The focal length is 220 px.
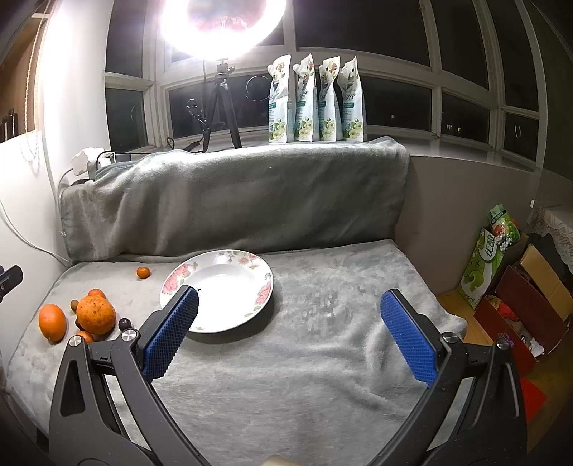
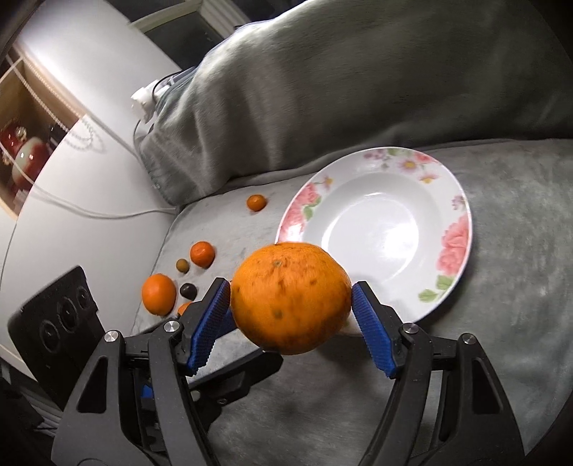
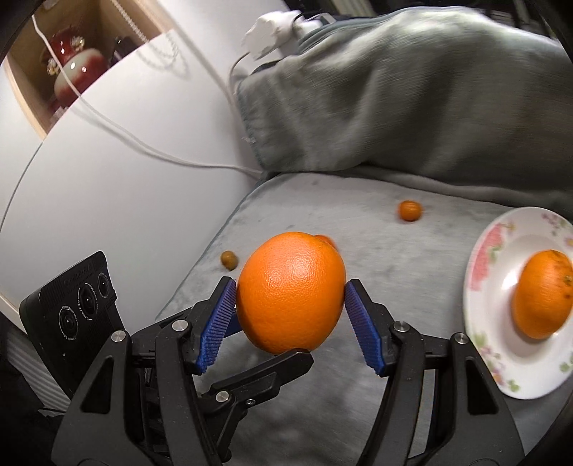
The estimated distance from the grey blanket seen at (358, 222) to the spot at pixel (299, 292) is 19 centimetres.
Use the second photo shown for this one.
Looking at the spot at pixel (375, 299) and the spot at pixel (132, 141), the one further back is the spot at pixel (132, 141).
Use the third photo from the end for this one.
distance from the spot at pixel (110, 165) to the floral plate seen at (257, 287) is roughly 39 centimetres
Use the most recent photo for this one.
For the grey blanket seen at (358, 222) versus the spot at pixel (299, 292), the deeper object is the grey blanket seen at (358, 222).
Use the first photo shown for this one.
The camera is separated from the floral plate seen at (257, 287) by 32 centimetres.
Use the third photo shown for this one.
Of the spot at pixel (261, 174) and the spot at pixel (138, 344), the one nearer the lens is the spot at pixel (138, 344).
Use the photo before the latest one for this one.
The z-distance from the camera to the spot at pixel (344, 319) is 11 centimetres.
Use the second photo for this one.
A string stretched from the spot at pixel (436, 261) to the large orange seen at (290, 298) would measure 11 centimetres.
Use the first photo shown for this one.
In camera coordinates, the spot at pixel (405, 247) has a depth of 47 centimetres.
